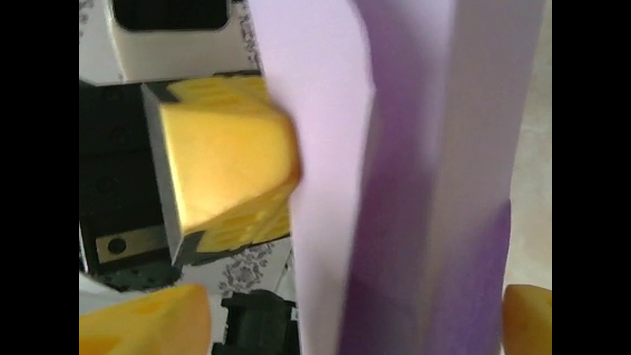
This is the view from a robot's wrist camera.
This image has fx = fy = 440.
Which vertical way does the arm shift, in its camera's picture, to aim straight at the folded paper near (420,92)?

Shift up, then it points at the folded paper near (420,92).

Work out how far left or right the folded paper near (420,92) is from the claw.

Maybe 1.0 cm right.

